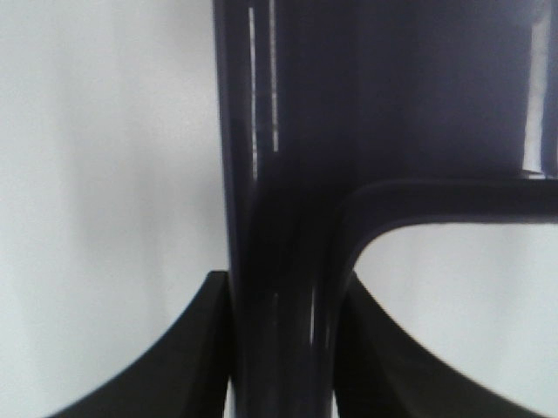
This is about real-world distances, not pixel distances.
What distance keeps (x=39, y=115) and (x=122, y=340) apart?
9.6cm

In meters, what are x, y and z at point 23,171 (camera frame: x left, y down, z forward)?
(0.093, -0.007, 0.159)

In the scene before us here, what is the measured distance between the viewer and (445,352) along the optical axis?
0.635ft

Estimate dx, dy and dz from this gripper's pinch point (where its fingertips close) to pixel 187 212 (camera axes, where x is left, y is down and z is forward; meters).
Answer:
(0.035, -0.023, 0.047)

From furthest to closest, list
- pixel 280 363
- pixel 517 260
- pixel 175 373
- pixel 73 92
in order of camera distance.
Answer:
pixel 517 260 > pixel 73 92 > pixel 280 363 > pixel 175 373

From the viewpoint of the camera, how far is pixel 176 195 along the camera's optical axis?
0.542 feet

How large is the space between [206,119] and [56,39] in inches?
2.20

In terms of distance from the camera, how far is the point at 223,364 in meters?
0.097

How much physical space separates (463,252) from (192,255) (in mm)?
112

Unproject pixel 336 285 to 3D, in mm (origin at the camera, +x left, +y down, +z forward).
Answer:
(-15, 24, 107)

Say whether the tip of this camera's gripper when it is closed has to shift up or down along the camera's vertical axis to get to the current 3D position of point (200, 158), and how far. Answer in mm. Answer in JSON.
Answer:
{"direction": "up", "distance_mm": 44}

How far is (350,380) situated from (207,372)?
0.107ft

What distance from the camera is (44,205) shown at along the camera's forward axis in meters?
0.163

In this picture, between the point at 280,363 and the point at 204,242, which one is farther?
the point at 204,242

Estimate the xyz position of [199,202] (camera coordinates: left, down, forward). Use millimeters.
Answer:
(30, 5, 167)

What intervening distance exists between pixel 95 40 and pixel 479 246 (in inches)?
6.57

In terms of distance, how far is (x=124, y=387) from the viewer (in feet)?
0.223

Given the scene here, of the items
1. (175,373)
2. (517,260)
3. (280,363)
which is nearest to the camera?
(175,373)

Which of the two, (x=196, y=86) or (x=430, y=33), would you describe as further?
(x=196, y=86)

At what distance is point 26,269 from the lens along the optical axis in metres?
0.170

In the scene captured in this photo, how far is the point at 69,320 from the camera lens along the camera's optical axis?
0.177 metres

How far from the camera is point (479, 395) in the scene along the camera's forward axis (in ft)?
0.213

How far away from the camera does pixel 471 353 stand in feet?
0.639

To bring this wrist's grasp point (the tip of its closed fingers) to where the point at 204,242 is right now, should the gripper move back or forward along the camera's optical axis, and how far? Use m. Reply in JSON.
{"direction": "forward", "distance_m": 0.051}

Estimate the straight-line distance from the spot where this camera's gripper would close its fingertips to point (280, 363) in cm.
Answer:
1.7

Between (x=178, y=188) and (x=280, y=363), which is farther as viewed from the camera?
(x=178, y=188)
